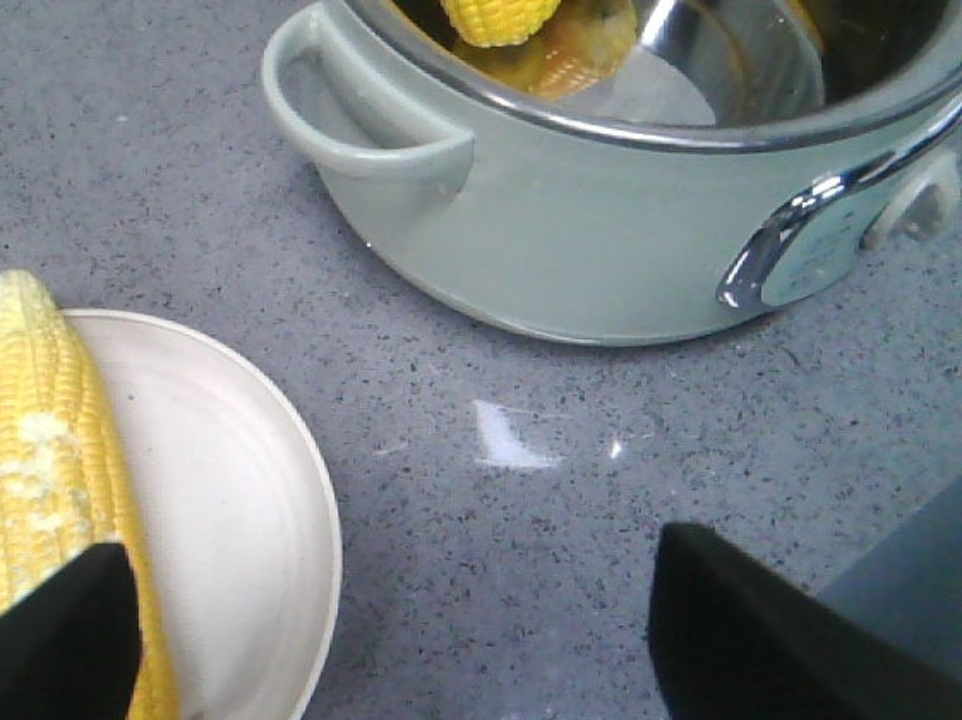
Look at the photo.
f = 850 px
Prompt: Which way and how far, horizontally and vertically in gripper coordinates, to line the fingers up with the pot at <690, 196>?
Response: The alignment correction needed for the pot at <690, 196> in the end effector's frame is 8.9 centimeters to the right and 2.8 centimeters up.

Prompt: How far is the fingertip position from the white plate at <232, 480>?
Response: 20.9 centimeters from the fingertips.

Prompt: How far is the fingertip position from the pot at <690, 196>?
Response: 17.6 centimeters from the fingertips.

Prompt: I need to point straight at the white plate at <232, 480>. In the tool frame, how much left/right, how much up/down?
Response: It's 5.8 centimeters to the left and 8.4 centimeters down.

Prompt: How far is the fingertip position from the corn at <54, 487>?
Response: 18.7 centimeters from the fingertips.

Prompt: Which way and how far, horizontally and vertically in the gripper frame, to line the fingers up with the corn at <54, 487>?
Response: The alignment correction needed for the corn at <54, 487> in the gripper's frame is 10.7 centimeters to the left and 6.2 centimeters down.

